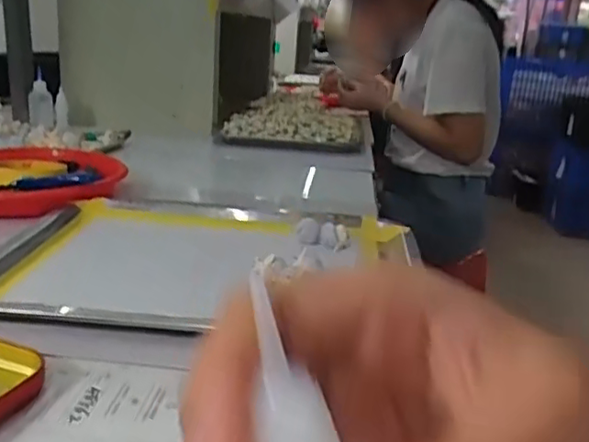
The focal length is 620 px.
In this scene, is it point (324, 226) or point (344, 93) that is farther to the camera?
point (344, 93)

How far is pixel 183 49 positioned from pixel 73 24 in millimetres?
210

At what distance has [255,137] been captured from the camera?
1.05m

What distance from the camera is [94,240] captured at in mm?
676

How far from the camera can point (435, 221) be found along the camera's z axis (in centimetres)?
143.9

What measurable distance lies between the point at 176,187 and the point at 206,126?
0.20 m

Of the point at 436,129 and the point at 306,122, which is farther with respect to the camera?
the point at 436,129

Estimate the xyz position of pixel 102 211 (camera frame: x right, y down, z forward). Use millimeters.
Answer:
(-201, -10, 650)

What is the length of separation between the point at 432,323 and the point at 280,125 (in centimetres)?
97.1

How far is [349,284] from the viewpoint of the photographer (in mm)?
134

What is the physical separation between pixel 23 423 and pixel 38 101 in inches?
32.51

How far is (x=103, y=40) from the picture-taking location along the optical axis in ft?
3.72

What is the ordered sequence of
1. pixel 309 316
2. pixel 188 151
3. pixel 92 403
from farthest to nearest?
pixel 188 151
pixel 92 403
pixel 309 316

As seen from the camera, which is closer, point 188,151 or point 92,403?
point 92,403

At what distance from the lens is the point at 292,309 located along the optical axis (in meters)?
0.13

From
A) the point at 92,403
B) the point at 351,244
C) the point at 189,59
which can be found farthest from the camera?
the point at 189,59

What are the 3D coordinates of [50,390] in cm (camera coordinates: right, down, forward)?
(-14.3, 9.9, 36.5)

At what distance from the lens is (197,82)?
44.20 inches

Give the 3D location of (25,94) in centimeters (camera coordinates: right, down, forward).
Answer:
(-45.7, -21.4, 105.8)

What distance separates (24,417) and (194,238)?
324 millimetres

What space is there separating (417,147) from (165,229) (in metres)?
0.83

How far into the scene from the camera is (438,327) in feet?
0.46

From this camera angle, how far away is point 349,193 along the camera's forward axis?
38.79 inches
